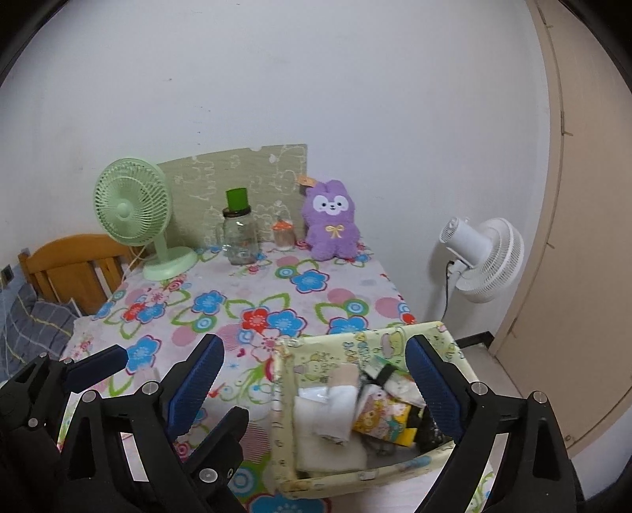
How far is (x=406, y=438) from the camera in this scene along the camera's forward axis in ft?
0.633

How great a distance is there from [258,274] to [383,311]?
0.288 m

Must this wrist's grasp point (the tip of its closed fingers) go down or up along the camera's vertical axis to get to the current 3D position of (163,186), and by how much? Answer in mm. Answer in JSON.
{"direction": "up", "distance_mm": 217}

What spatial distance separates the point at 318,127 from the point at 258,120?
0.161 metres

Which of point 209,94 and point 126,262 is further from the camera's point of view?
point 126,262

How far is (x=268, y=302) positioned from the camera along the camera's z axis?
1.513 feet

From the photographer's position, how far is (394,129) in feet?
1.932

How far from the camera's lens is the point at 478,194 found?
70.9 centimetres

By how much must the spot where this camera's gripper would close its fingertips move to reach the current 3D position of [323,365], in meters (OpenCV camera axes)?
(0.009, 0.071, 0.131)

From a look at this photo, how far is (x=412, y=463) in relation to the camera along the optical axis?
0.124 m

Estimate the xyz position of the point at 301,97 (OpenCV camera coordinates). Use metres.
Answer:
(-0.034, -0.459, 0.527)

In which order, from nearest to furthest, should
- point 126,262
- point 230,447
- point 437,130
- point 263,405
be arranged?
1. point 230,447
2. point 263,405
3. point 437,130
4. point 126,262

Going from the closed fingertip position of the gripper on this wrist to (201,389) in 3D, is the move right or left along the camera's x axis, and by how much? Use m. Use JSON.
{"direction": "left", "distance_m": 0.047}

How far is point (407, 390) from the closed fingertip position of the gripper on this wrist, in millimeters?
133

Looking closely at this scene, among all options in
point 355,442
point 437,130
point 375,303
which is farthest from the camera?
point 437,130

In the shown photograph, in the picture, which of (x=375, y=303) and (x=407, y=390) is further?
(x=375, y=303)

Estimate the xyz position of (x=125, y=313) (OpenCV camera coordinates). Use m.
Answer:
(-0.421, 0.096, 0.420)

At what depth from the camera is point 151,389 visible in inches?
2.50

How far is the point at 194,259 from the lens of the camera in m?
0.616

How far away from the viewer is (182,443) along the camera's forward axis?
0.209 metres

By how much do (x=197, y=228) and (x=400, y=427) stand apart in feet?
2.330

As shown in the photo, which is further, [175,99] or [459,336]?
[459,336]

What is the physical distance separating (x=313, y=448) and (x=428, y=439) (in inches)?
4.80

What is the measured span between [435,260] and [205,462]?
3.006 ft

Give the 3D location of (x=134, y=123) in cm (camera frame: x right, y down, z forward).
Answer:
(-53.4, -43.9, 47.3)

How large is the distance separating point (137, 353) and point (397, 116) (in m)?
0.844

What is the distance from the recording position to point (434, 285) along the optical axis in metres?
0.885
